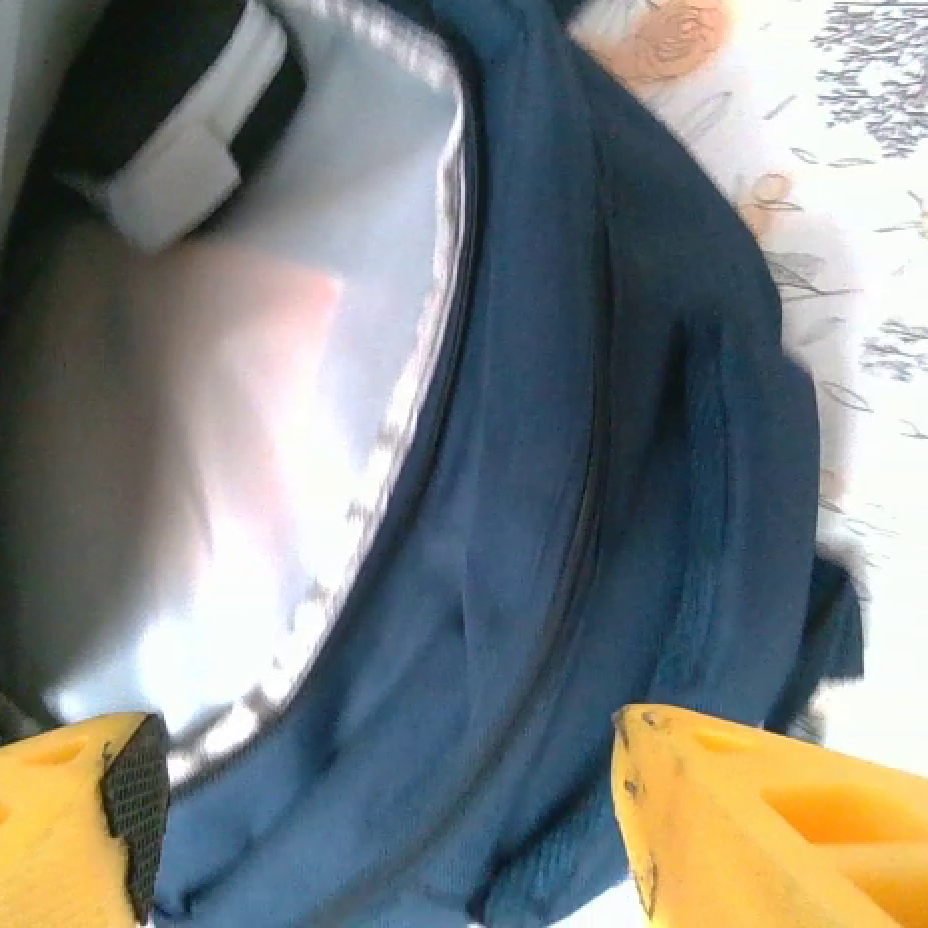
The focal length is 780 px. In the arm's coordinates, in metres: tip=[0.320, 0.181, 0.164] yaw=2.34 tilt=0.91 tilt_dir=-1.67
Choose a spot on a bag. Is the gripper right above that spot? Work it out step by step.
Bag: at (559, 408)
Spot straight below the gripper: (661, 684)
Gap right in the image ≈ -0.003 m
Gap up in the image ≈ 0.053 m
Image right, in the arm's axes = (cos(yaw), sin(yaw)) = (cos(2.34), sin(2.34)) = (-0.696, 0.718)
Image up, in the arm's axes = (-sin(yaw), cos(yaw)) = (-0.718, -0.696)
Move = gap right × image right + gap up × image up = -0.003 × (-0.696, 0.718) + 0.053 × (-0.718, -0.696) = (-0.036, -0.039) m
Goal = tip + move = (0.320, 0.181) + (-0.036, -0.039) = (0.284, 0.142) m
Length of the move = √((-0.036)² + (-0.039)²) = 0.053 m
Lined up (within 0.02 m)? 0.053 ≥ 0.02, so no
